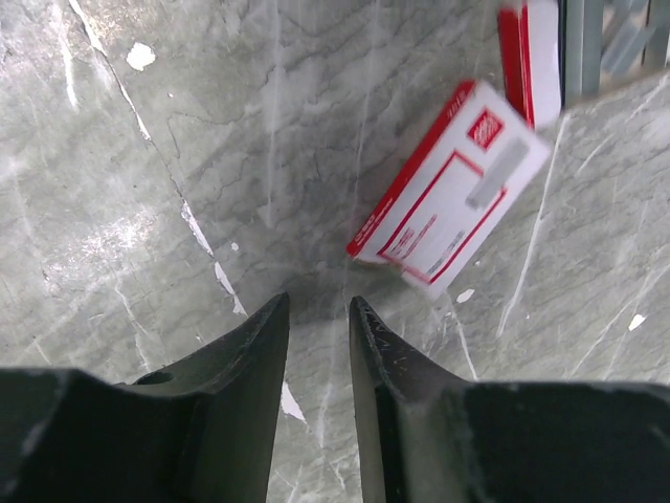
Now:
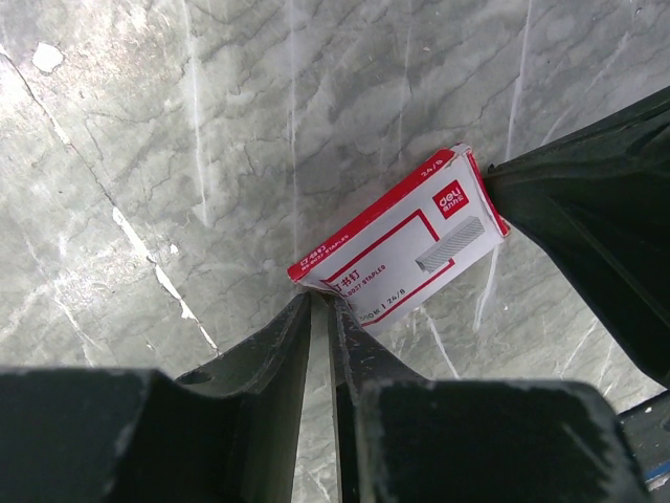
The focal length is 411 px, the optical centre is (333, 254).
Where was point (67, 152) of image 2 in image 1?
[147, 148]
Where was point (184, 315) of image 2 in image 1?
[236, 311]
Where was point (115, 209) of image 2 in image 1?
[185, 205]
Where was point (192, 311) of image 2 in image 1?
[243, 307]
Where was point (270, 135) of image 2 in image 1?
[339, 145]
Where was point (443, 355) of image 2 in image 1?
[466, 358]
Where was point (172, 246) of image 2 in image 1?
[233, 244]
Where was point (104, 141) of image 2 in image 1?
[183, 140]
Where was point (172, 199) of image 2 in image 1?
[239, 199]
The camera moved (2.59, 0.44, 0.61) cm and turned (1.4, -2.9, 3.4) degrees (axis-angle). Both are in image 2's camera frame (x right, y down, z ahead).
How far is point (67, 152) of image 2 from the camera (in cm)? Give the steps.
In image 1: (147, 148)
Lens distortion: small
Corrected for the turn = (147, 148) rotated by (-1.4, 2.9, -3.4) degrees = (167, 171)
Shift in x = 167 − 67 = 100 px
Pixels from centre = 167 − 333 = -166 px
Depth = (focal length × move right − pixels from centre × move ahead) ÷ shift = (411 × 2.59 − (-166) × 0.61) ÷ 100 = (1064.49 − (-101.26)) ÷ 100 = 1165.75 ÷ 100 = 11.7 cm
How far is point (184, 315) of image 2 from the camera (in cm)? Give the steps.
In image 1: (236, 311)
Lens distortion: small
Corrected for the turn = (236, 311) rotated by (-1.4, 2.9, -3.4) degrees = (261, 326)
Shift in x = 261 − 184 = 77 px
Pixels from centre = 261 − 333 = -72 px
Depth = (focal length × move right − pixels from centre × move ahead) ÷ shift = (411 × 2.59 − (-72) × 0.61) ÷ 77 = (1064.49 − (-43.92)) ÷ 77 = 1108.41 ÷ 77 = 14.4 cm
